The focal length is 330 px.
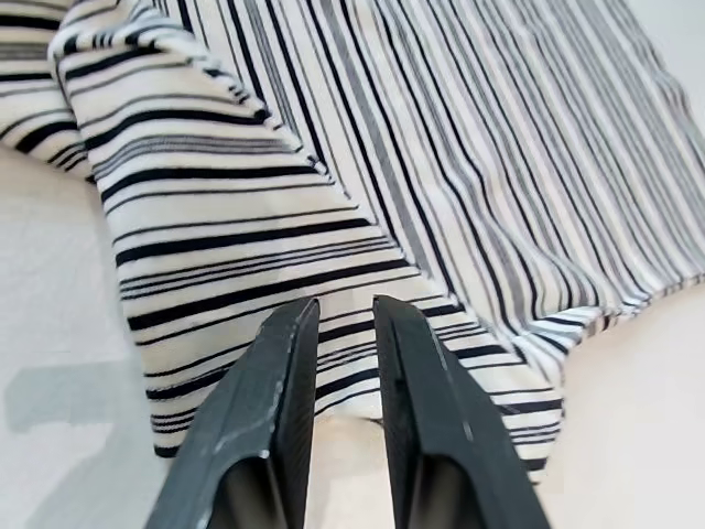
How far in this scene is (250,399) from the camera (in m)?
0.061

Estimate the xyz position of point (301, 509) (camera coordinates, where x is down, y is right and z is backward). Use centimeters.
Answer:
(4.8, -1.0, -7.0)

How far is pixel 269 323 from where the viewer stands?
79 millimetres

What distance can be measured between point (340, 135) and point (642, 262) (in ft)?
0.658

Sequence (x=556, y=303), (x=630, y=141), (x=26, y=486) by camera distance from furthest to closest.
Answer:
(x=630, y=141), (x=556, y=303), (x=26, y=486)

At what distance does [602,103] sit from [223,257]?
0.283 metres

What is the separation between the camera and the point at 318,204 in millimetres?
136

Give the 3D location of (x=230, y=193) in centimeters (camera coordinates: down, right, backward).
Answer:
(-3.2, -4.3, -12.0)

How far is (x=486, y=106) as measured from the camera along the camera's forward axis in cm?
19.8

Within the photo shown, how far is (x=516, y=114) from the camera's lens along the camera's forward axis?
20.6cm

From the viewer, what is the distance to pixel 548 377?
0.497 feet

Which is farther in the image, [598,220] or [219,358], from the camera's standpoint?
[598,220]

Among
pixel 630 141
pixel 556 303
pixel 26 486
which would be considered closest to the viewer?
pixel 26 486

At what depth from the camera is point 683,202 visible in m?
0.239

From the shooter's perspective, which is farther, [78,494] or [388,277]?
[388,277]

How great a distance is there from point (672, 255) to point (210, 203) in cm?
27.9

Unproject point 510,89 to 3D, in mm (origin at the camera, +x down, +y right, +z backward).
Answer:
(-121, 100, -210)

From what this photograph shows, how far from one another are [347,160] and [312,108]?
0.029 meters

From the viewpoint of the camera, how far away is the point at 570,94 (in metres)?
0.229

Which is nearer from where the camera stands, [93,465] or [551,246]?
[93,465]

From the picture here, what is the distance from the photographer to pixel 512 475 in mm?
51

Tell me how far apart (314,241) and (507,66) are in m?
0.187

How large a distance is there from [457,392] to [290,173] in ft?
0.348
